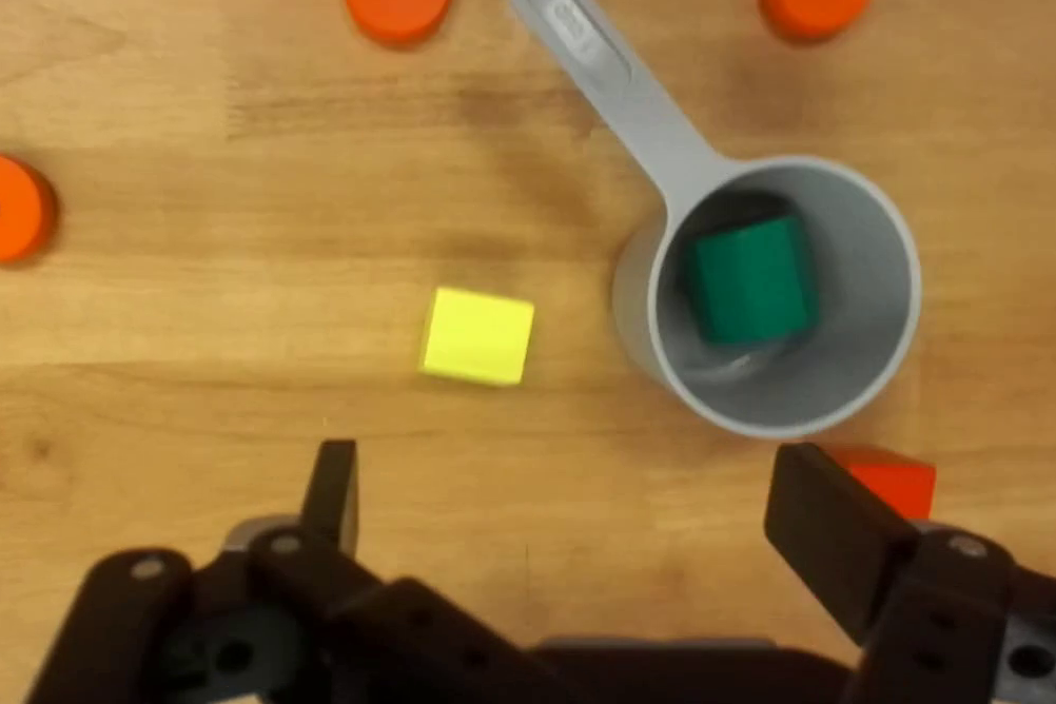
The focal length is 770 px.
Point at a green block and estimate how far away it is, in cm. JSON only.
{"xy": [754, 280], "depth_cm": 25.2}
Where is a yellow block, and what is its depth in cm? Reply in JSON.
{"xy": [477, 335], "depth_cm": 26.0}
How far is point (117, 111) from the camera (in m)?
0.269
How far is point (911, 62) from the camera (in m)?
0.285
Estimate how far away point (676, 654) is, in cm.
9.5
